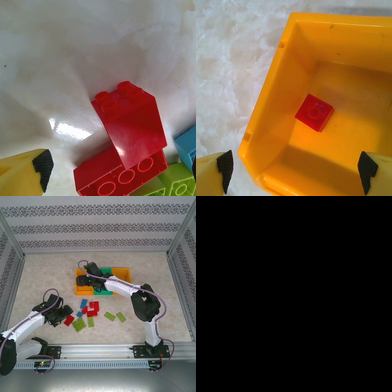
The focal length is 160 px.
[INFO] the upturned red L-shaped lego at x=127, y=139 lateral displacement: 0.003 m to the right.
